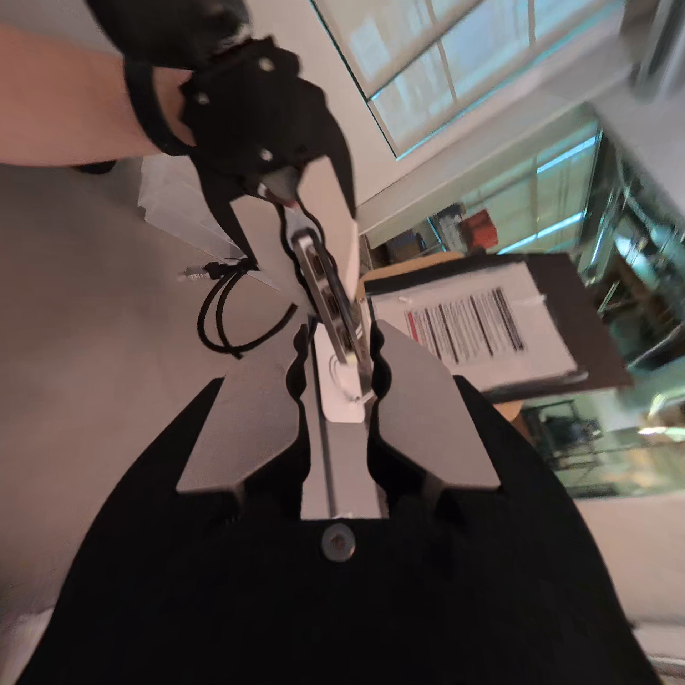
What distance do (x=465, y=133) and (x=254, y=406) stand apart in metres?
3.939

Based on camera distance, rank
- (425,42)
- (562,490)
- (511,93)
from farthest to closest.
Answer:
(511,93) > (425,42) > (562,490)

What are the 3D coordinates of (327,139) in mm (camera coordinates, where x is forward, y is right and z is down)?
(172, -9, -121)

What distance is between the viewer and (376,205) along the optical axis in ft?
11.570

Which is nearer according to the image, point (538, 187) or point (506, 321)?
point (506, 321)

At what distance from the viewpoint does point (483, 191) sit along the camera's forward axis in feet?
12.734

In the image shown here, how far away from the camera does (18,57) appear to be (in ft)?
0.663

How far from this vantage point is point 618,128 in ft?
7.896

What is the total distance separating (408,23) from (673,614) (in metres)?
5.437

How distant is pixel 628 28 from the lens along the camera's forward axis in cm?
242.4

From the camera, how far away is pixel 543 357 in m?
0.462

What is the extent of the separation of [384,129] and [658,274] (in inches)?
136.45

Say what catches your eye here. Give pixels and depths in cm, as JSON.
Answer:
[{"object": "switch", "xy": [326, 293], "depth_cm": 18.0}, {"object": "printed sheet", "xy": [482, 326], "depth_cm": 50.8}]

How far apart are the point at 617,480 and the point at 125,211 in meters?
4.884

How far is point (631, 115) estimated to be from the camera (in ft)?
7.796

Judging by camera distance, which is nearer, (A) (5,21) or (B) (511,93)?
(A) (5,21)

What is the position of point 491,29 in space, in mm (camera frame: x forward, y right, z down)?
(2371, 1229, -2586)

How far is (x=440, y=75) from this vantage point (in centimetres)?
260.3
